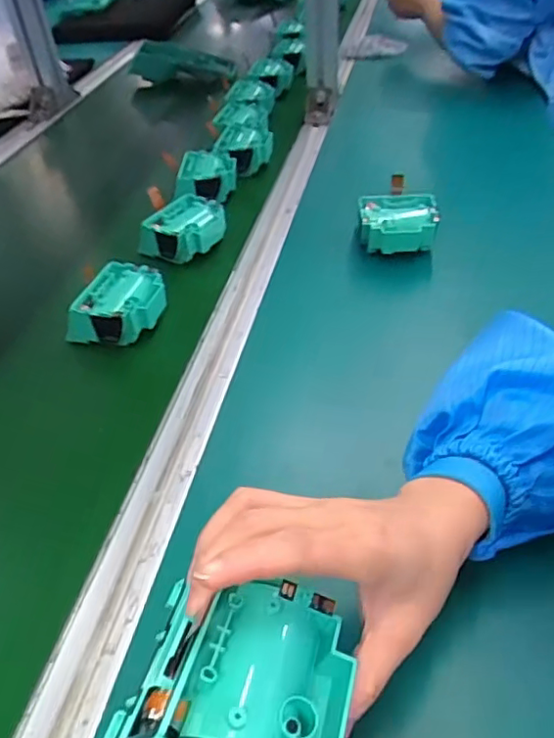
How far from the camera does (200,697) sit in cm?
21.9

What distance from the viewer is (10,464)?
2.496 feet

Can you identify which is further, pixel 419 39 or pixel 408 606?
pixel 419 39

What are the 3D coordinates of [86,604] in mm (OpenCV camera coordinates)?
(-112, 139, 348)

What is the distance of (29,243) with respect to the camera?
2.550 feet

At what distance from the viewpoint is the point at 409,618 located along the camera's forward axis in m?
0.248

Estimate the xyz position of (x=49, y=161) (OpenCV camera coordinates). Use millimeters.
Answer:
(-390, -357, 1012)

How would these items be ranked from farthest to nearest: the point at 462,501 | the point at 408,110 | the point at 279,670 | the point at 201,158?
the point at 408,110, the point at 201,158, the point at 462,501, the point at 279,670

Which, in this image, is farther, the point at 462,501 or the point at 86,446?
the point at 86,446

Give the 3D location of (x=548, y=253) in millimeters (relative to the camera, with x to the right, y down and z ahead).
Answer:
(481, -204, 1044)

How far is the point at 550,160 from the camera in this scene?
3.044 ft

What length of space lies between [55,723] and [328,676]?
15.5 centimetres

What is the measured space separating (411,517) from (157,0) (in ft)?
5.621

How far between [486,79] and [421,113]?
15.5 cm

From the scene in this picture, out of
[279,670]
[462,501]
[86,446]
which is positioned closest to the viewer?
[279,670]

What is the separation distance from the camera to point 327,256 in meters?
0.904

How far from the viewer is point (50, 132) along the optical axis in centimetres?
100.2

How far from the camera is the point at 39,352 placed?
715 mm

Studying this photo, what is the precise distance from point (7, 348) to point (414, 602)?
23.72 inches

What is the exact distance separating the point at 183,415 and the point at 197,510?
1.734ft

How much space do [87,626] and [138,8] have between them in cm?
164.7

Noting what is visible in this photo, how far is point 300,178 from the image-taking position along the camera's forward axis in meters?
0.727

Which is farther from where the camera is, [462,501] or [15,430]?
[15,430]
